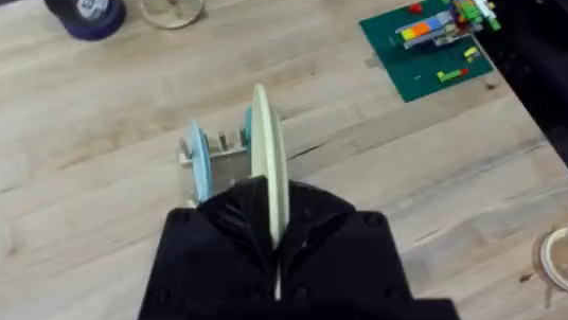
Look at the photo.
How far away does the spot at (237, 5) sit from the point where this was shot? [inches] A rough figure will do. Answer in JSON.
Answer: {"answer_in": 25}
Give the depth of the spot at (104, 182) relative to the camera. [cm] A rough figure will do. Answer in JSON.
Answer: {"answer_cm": 52}
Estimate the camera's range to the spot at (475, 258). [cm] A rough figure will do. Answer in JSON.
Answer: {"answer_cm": 52}
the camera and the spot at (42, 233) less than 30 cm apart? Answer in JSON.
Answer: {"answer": false}
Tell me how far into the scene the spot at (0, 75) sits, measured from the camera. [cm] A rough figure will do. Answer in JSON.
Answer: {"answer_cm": 57}
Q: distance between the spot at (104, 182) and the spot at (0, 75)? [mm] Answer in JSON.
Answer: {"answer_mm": 245}
